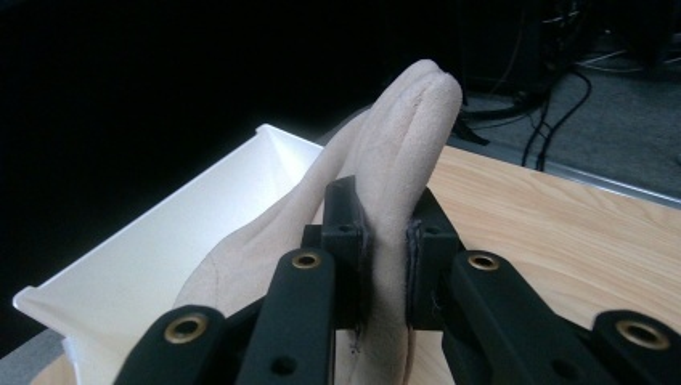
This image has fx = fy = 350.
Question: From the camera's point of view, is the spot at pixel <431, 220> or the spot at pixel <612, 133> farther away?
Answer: The spot at pixel <612, 133>.

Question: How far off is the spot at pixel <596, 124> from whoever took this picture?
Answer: 1297 millimetres.

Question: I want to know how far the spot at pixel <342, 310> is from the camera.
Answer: 83 millimetres.

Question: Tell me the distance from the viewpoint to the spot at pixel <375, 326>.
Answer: 84 millimetres.

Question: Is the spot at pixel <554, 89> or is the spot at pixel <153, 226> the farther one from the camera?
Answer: The spot at pixel <554, 89>.

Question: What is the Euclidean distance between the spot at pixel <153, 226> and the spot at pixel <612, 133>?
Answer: 1483 millimetres.

